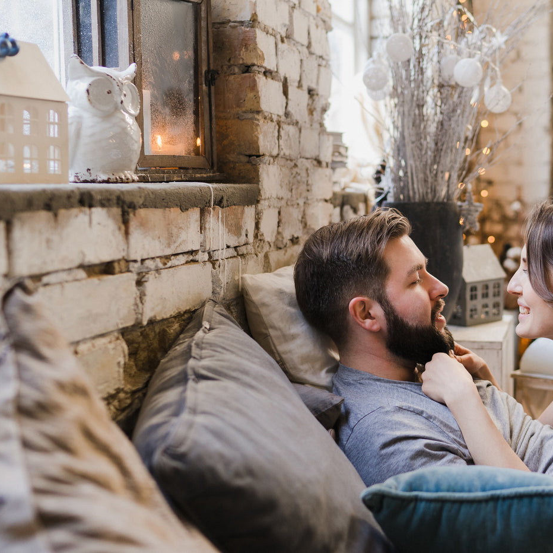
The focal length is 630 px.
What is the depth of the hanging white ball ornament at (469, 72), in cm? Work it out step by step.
Endpoints: (453, 72), (483, 72)
True size ≈ 10.6 cm
Size in the image = 483 - 453 = 30 px
Distance = focal length * true size / size in the image = 630 * 10.6 / 30 = 222.6 cm
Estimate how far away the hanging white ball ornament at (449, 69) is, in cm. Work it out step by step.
Endpoints: (453, 54), (446, 83)
True size ≈ 11.1 cm
Size in the image = sqrt((453 - 446)^2 + (83 - 54)^2) = 30 px
Distance = focal length * true size / size in the image = 630 * 11.1 / 30 = 233.1 cm
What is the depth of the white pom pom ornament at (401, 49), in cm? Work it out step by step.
Endpoints: (399, 33), (399, 62)
True size ≈ 10.1 cm
Size in the image = 62 - 33 = 29 px
Distance = focal length * true size / size in the image = 630 * 10.1 / 29 = 219.4 cm
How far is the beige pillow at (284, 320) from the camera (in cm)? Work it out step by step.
Endpoints: (265, 272), (328, 390)
True size ≈ 33.4 cm
Size in the image = sqrt((328 - 265)^2 + (390 - 272)^2) = 134 px
Distance = focal length * true size / size in the image = 630 * 33.4 / 134 = 157.0 cm
